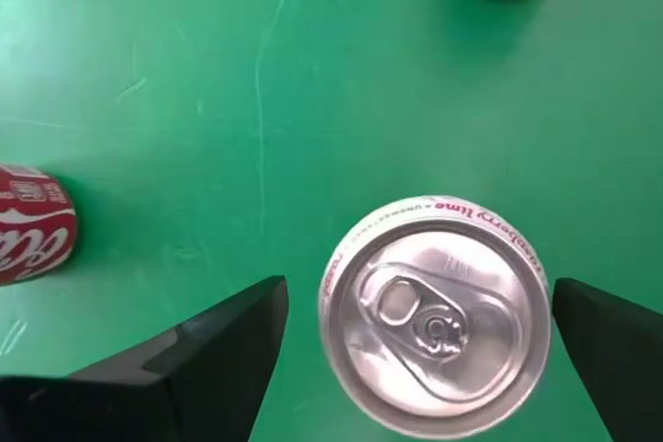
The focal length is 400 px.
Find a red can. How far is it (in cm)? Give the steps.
Pixel: (31, 206)
Edge pixels: (33, 168), (33, 276)
Size in pixels = 276 - 168 = 108 px
Real size: about 5.8 cm
Depth = focal length * real size / size in pixels = 400 * 5.8 / 108 = 21.5 cm
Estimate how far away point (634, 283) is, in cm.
21.3
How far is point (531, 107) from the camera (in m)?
0.212
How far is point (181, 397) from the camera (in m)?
0.061
